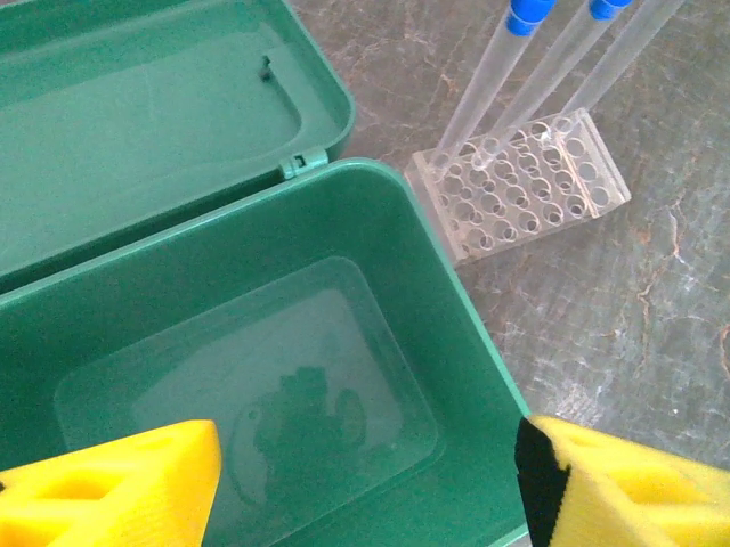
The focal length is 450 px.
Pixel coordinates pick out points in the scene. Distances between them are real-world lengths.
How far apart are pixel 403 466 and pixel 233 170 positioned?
0.20 metres

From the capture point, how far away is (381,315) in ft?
0.97

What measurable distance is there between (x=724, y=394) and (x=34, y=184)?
446 mm

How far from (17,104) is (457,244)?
0.848ft

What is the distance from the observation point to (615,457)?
0.230 ft

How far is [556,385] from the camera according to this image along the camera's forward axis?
0.30 meters

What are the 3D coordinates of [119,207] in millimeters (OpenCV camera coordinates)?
(-101, -28, 187)

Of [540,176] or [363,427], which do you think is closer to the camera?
[363,427]

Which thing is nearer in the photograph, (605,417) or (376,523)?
(376,523)

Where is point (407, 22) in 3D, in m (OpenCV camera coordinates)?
(0.038, -0.201, 0.354)

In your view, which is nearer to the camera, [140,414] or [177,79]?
[177,79]

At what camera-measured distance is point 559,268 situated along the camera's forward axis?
0.32 meters

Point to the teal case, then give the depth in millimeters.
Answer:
[455,329], 193 millimeters

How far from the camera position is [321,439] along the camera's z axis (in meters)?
0.27

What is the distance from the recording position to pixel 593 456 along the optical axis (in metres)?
0.07

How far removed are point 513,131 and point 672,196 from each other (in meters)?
0.16

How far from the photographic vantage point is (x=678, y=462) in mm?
69

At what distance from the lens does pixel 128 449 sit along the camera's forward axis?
7.6 cm
